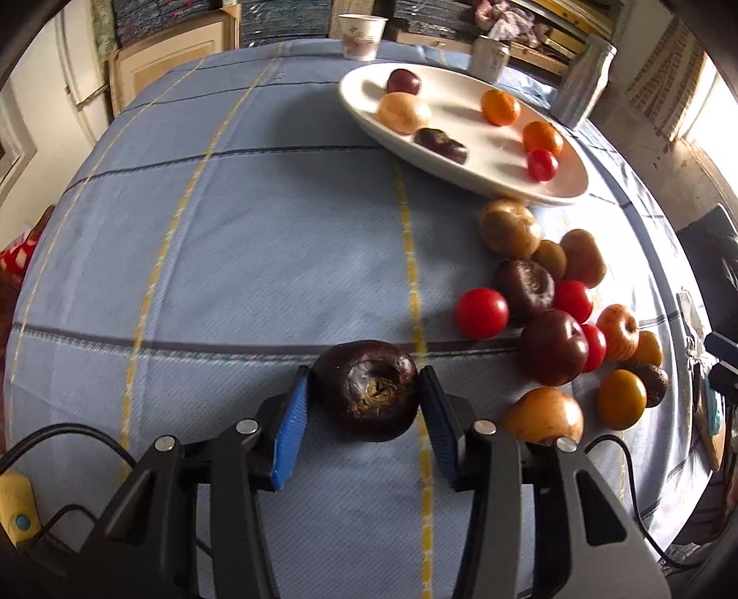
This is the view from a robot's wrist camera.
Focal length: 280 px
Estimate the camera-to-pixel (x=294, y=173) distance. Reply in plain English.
Looks like 18.5 cm.
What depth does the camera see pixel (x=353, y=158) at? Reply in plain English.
Somewhere near 19.8 cm.
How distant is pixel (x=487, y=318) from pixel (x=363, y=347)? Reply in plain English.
Looks like 6.2 cm.
